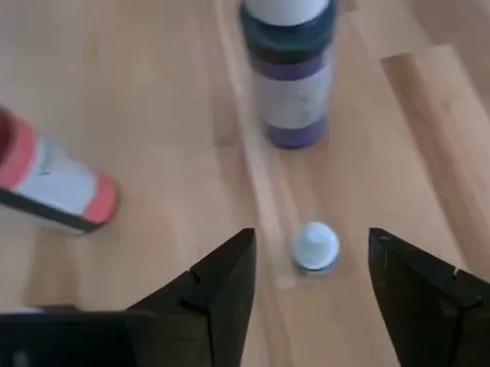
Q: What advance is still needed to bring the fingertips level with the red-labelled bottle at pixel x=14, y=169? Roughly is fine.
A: about 1 cm
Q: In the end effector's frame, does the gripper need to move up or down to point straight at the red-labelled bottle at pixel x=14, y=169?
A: up
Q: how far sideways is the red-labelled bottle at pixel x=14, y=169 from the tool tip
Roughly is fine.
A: left by 10 cm
